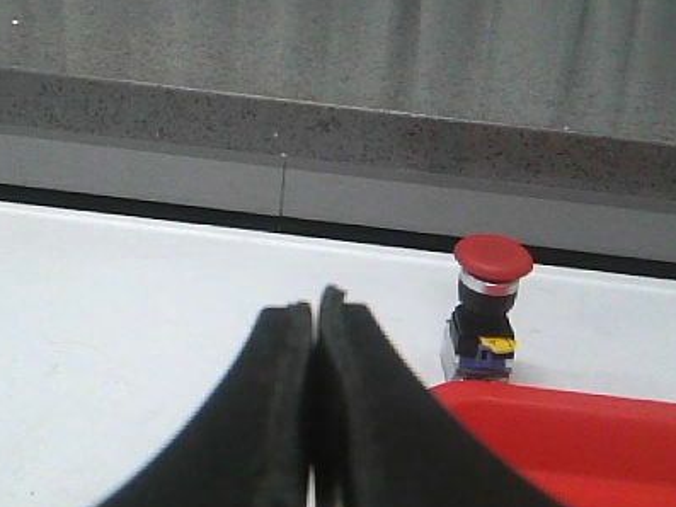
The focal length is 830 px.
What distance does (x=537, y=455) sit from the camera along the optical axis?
392 mm

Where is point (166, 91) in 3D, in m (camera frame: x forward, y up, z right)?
(0.524, 0.104, -0.110)

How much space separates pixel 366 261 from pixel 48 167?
8.79 inches

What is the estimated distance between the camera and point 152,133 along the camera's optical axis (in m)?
0.54

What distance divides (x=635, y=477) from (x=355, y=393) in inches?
13.34

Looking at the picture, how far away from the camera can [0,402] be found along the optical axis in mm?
390

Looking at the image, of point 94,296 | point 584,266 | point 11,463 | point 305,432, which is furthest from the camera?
point 584,266

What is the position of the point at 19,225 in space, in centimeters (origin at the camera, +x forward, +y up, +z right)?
(53.0, 1.8, -20.3)

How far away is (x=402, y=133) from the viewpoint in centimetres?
53.1

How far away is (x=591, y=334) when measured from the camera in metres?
0.50

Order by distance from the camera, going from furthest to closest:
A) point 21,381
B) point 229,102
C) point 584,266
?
1. point 584,266
2. point 229,102
3. point 21,381

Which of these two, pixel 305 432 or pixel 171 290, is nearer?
pixel 305 432

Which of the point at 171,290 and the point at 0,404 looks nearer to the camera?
the point at 0,404

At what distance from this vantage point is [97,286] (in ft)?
1.57

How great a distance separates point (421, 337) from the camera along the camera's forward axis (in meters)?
0.48

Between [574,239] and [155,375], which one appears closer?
[155,375]

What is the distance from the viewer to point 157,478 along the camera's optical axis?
77mm

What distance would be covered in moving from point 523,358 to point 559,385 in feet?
0.08

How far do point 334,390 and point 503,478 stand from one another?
2.8 centimetres

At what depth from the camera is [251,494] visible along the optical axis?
74 millimetres

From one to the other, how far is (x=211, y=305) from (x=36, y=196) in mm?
178

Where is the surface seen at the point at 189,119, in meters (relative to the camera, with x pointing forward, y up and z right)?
(0.533, 0.086, -0.096)

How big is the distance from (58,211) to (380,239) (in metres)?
0.22
